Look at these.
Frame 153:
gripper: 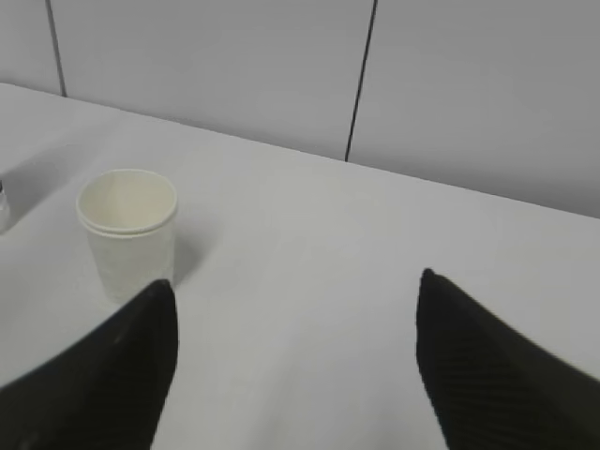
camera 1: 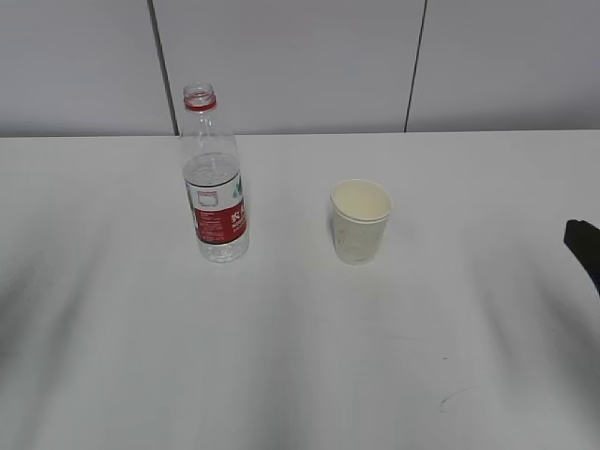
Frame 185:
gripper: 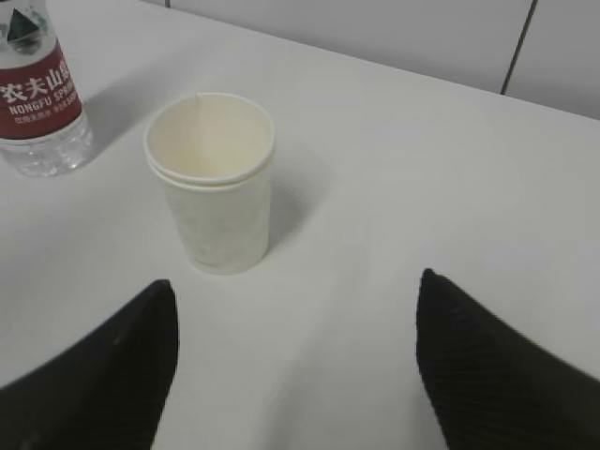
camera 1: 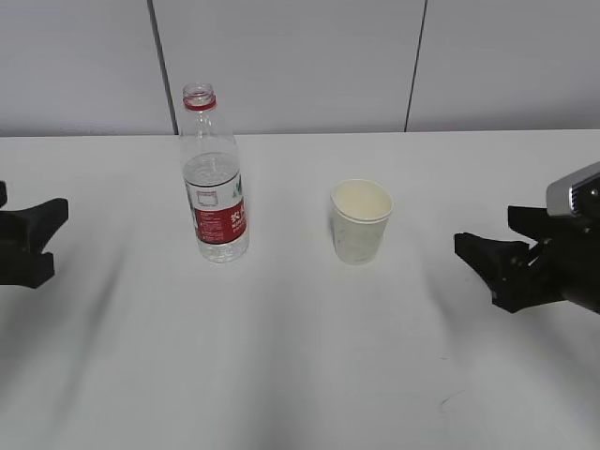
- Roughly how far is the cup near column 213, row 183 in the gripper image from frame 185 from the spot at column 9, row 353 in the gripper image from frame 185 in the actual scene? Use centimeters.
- around 14.7 cm
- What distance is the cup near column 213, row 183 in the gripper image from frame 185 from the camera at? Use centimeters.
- around 21.0 cm
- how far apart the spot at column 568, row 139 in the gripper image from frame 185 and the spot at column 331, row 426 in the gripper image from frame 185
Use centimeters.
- around 31.2 cm
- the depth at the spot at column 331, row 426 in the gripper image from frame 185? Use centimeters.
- around 21.9 cm
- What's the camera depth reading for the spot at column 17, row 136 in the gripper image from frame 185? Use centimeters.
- around 30.9 cm
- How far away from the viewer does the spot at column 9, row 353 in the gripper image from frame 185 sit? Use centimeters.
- around 24.3 cm
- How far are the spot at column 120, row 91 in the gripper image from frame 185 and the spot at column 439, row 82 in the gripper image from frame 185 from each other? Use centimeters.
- around 30.2 cm
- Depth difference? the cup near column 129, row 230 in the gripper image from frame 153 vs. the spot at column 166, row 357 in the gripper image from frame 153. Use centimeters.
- around 18.7 cm
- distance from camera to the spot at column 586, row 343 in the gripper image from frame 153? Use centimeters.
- around 37.7 cm
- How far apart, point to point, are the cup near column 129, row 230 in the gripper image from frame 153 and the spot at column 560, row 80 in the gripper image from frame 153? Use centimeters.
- around 46.2 cm
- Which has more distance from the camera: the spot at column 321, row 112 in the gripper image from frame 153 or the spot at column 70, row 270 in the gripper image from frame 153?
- the spot at column 321, row 112 in the gripper image from frame 153
